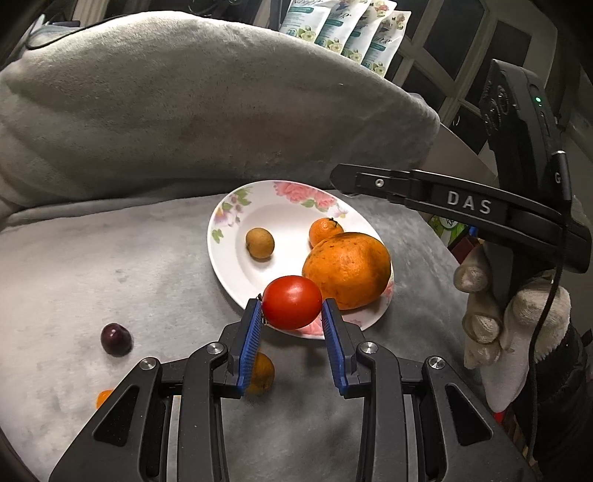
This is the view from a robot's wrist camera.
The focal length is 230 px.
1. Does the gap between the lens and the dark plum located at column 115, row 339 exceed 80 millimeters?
Yes
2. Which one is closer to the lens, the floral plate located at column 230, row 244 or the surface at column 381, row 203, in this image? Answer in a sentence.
It looks like the floral plate located at column 230, row 244 is nearer.
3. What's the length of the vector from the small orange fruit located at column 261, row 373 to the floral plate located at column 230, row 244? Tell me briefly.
About 106 millimeters.
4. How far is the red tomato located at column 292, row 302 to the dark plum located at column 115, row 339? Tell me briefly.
Approximately 120 millimeters.
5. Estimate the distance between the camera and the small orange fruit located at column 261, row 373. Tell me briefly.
Close to 124 millimeters.
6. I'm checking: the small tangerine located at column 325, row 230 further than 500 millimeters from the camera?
No
